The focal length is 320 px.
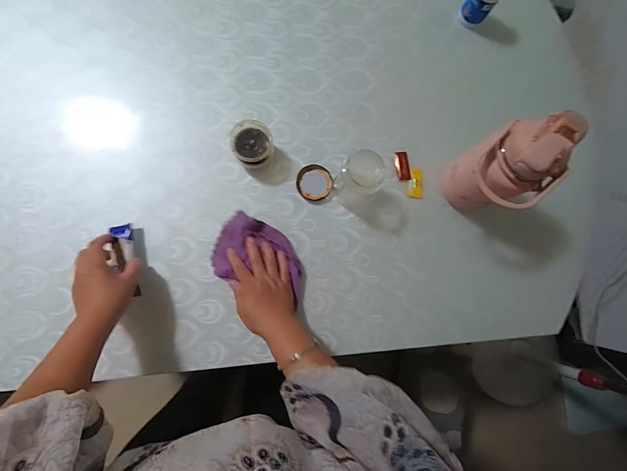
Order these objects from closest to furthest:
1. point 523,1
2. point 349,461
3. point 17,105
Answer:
point 349,461
point 17,105
point 523,1

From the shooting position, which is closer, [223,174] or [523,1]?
[223,174]

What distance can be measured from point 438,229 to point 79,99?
68.2 centimetres

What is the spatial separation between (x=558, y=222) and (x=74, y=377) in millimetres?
866

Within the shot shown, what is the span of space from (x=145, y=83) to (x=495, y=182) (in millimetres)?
604

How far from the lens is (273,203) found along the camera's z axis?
0.566 m

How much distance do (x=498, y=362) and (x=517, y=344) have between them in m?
0.162

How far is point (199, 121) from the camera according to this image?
57.3cm

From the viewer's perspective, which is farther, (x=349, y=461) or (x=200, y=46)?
(x=200, y=46)

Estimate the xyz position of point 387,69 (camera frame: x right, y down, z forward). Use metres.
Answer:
(0.147, -0.330, 0.629)

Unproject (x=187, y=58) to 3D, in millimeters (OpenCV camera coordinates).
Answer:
(-230, -321, 575)

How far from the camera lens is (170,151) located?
22.13 inches

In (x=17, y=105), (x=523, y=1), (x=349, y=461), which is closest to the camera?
(x=349, y=461)

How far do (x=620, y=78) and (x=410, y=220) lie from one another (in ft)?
4.020

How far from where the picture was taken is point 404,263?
58.3cm

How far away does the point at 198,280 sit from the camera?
1.745ft

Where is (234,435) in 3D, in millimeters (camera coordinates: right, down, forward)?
(-75, 191, 302)

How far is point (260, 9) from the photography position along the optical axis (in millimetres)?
603

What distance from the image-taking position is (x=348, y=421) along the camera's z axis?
13.77 inches

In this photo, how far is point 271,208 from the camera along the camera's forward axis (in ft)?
1.852

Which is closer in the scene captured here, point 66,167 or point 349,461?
point 349,461

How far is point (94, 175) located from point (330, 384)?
512 millimetres

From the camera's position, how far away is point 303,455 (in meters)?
0.309
